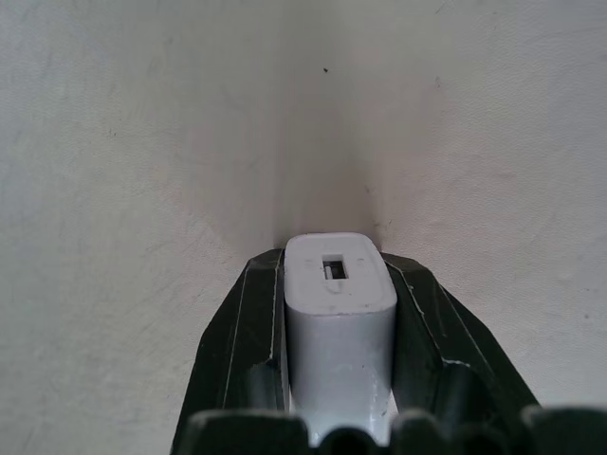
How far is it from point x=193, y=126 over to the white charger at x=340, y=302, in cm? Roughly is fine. They're about 5 centimeters apart.
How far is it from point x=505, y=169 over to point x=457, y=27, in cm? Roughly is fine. They're about 4 centimeters apart.
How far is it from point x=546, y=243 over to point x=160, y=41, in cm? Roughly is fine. They're about 11 centimeters apart.
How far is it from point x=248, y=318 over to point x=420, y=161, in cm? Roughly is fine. They're about 6 centimeters apart.
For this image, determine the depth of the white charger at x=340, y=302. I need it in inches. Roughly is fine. Looks like 3 inches.
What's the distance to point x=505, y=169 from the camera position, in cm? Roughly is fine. Depth: 10 centimeters.
